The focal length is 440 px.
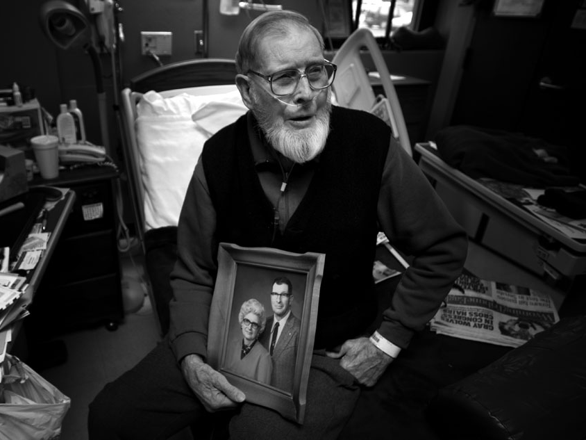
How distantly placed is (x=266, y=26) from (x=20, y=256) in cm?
92

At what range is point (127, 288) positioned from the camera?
2335mm

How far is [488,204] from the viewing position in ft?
6.63

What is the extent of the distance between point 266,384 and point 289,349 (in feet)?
0.33

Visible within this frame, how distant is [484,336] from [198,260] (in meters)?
0.91

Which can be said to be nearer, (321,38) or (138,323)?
(321,38)

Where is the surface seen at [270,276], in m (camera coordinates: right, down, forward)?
(-0.06, 0.14, 1.09)

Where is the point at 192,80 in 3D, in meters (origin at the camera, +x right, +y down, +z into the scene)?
(-0.54, -0.75, 2.37)

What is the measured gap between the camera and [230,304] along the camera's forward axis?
1119 millimetres

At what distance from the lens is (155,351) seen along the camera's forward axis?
1.25 meters

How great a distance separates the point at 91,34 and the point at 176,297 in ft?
3.82

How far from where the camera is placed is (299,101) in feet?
3.49

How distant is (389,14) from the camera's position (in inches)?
139

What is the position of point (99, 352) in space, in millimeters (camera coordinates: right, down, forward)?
(-880, 603, 1989)

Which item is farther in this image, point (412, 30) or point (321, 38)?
point (412, 30)

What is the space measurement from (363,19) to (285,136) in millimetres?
2773

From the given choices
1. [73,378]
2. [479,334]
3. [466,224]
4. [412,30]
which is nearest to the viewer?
[479,334]

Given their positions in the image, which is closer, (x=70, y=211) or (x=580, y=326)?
(x=580, y=326)

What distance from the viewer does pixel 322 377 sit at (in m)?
1.13

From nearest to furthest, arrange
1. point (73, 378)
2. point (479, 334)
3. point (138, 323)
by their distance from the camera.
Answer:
point (479, 334), point (73, 378), point (138, 323)

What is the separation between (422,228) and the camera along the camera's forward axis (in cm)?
113

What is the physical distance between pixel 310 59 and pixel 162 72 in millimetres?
1487

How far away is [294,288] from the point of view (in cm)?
107
